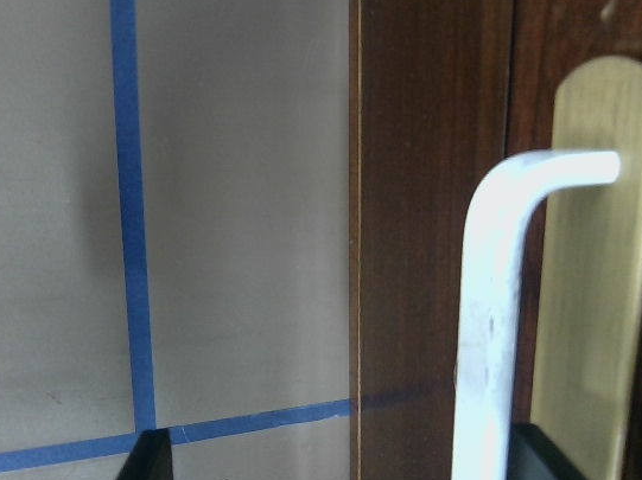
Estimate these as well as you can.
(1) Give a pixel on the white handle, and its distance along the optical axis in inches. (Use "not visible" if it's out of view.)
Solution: (491, 347), 5.0 inches
